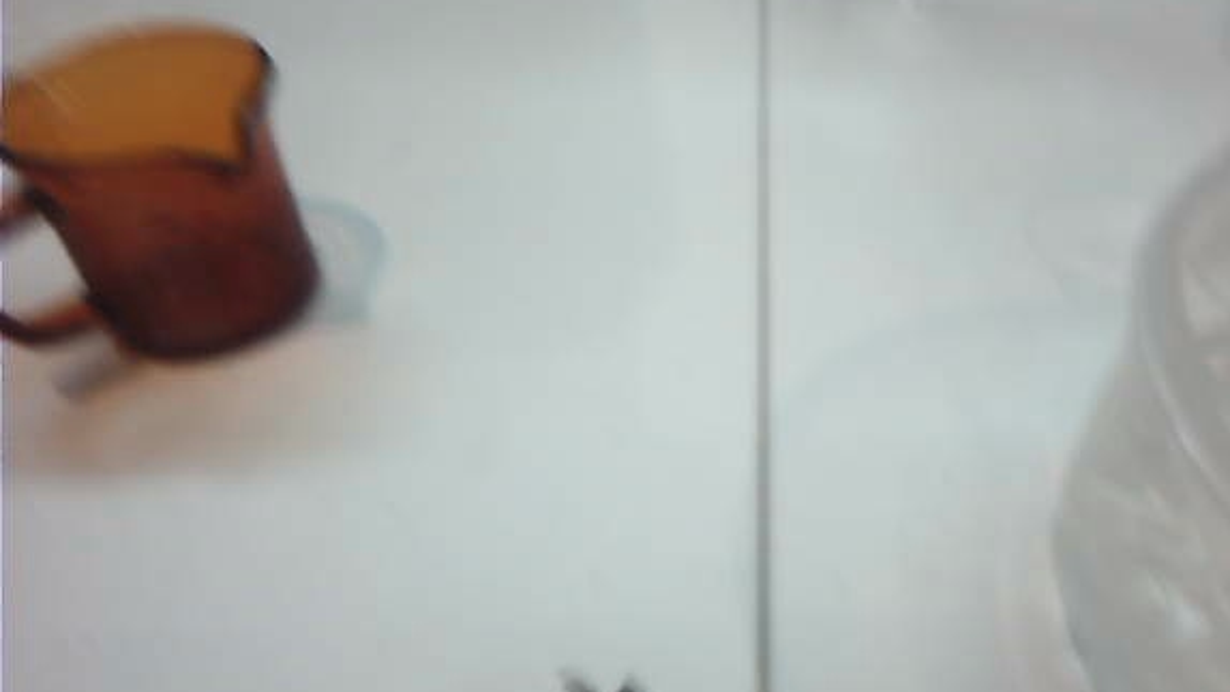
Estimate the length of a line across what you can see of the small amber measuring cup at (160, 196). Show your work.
Physical size ≈ 7.8 cm
Edge pixels: (160, 24), (160, 358)
Size in pixels = 358 − 24 = 334 px
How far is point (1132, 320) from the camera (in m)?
0.254
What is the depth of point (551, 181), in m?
0.291
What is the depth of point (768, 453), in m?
0.219
